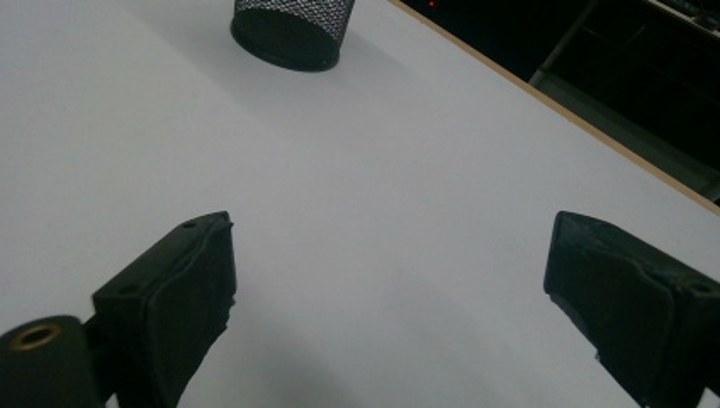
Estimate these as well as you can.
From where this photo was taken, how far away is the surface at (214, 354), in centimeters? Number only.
12.2

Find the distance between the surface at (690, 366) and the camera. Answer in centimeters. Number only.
6.1

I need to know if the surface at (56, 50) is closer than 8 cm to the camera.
nope

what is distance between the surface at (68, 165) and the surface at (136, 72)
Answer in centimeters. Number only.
7.9

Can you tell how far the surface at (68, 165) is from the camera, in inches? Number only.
5.9

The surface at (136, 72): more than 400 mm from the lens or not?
nope

